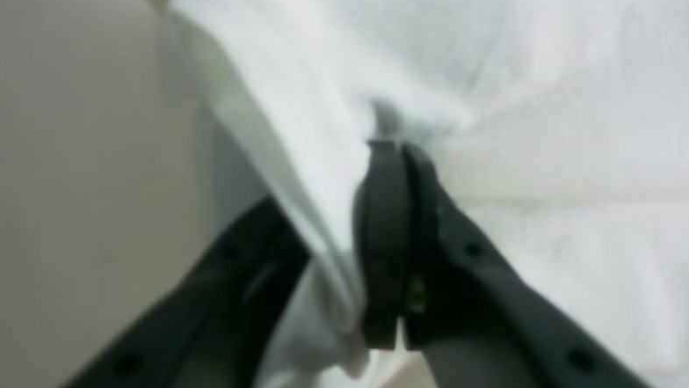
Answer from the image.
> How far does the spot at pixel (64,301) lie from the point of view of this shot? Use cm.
11.6 cm
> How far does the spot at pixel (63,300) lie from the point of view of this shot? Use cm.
11.6 cm
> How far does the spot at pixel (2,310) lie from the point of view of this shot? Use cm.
11.4 cm
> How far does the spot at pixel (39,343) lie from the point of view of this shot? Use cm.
11.6 cm
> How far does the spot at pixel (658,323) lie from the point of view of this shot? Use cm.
14.0 cm
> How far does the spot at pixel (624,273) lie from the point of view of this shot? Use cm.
13.9 cm
